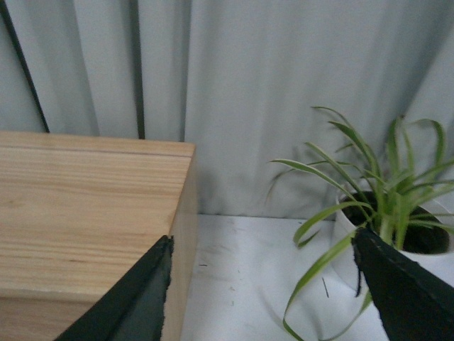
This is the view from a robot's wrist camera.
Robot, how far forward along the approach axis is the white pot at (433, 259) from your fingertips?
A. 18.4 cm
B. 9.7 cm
A
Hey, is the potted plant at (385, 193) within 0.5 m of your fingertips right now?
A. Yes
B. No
A
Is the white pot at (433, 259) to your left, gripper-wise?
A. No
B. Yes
A
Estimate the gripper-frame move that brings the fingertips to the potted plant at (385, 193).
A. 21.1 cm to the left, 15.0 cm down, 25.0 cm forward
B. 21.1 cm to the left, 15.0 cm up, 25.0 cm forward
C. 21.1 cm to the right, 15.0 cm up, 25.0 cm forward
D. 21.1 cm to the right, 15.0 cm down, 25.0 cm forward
D
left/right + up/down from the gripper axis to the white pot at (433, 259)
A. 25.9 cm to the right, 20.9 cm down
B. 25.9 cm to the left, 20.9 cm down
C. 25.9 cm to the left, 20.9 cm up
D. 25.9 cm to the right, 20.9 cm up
A
